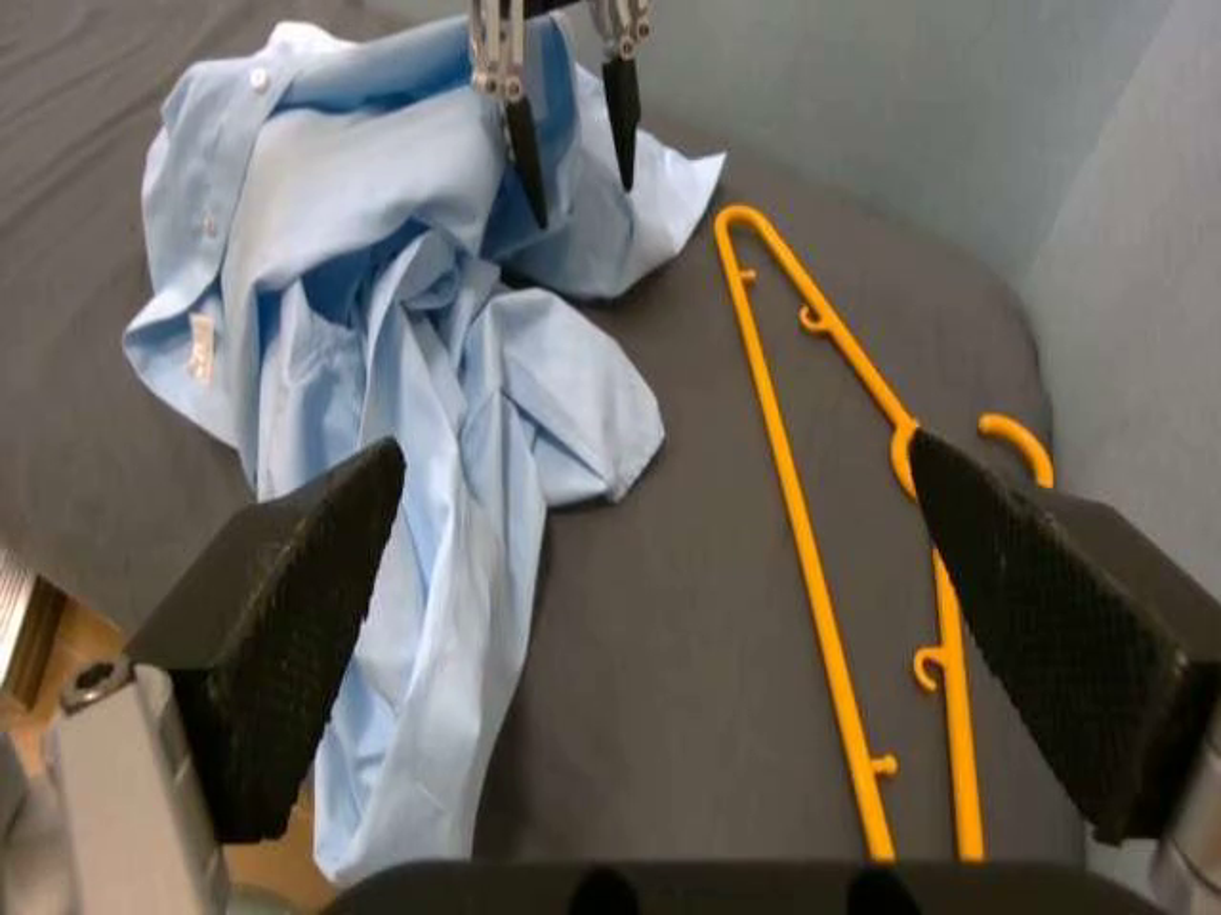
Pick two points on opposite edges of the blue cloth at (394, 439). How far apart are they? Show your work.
Actual size ≈ 31.2 cm
Edges: (149, 386), (626, 489)
Apparent size = √((626 - 149)² + (489 - 386)²) = 488 px
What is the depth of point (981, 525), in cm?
10.1
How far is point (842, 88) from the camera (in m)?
0.622
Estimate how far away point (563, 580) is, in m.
0.354
